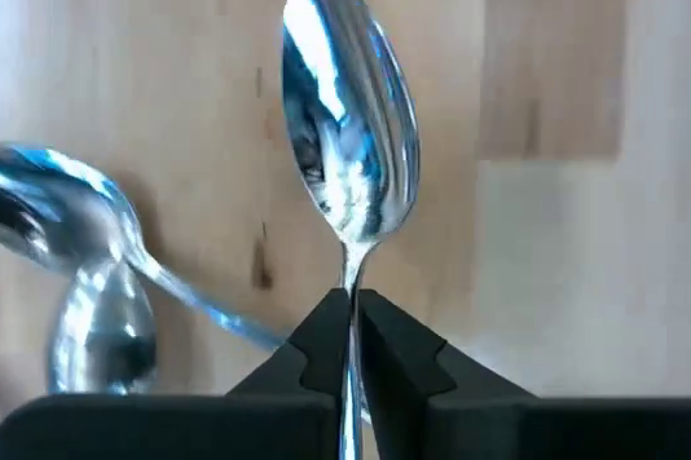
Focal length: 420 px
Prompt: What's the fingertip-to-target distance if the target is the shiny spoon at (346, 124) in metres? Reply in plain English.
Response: I'd put it at 0.046m.

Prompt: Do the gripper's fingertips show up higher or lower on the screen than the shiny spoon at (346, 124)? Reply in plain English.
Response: The gripper's fingertips are lower in the 2D image.

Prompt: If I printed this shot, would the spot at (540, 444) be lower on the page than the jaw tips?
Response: Yes.

